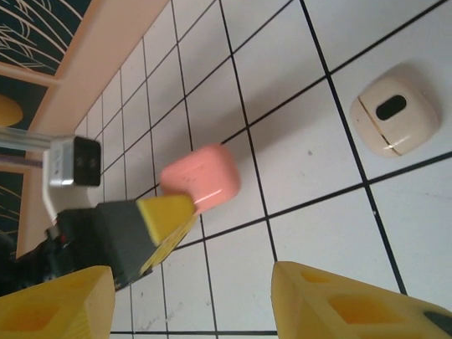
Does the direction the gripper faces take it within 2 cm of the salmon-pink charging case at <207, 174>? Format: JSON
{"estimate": false}
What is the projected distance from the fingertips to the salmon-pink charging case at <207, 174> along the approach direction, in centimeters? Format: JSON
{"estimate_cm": 13.9}
